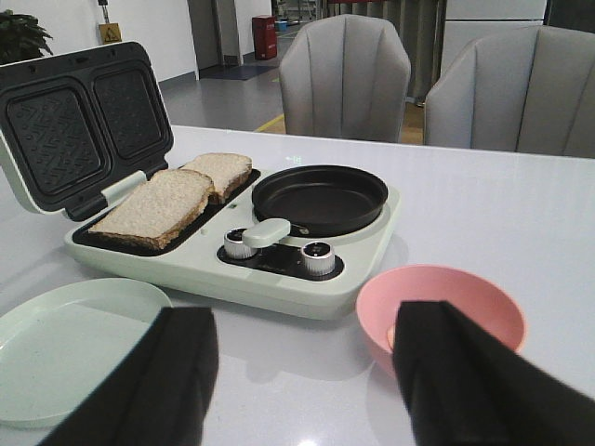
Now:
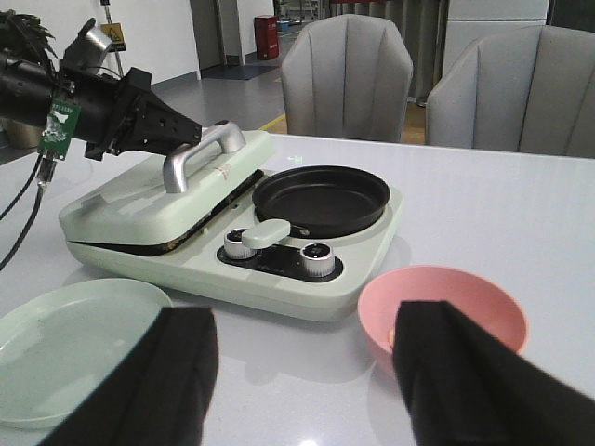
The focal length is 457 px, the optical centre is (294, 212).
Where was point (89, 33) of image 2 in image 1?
moved
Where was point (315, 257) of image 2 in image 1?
[316, 256]
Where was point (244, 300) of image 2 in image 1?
[243, 299]
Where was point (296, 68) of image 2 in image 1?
[294, 68]
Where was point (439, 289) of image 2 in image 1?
[438, 288]
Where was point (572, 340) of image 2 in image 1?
[570, 339]
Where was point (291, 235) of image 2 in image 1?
[291, 234]
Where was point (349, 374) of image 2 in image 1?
[348, 373]
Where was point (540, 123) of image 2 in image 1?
[538, 122]
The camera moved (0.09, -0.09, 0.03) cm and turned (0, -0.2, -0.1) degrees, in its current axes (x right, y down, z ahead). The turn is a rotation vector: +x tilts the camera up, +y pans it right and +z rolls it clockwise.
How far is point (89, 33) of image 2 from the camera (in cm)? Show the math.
Same point in image 1: it moved, so can't triangulate
Estimated depth ≈ 43.3 cm
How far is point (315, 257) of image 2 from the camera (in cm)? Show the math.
Same point in image 1: (316, 256)
Lens distortion: small
With the camera's turn undone = (316, 256) rotated by (0, 0.2, 0.1) degrees = (318, 256)
Disparity in x = 318 - 315 = 3 px, too small to triangulate
Estimated depth ≈ 42.0 cm
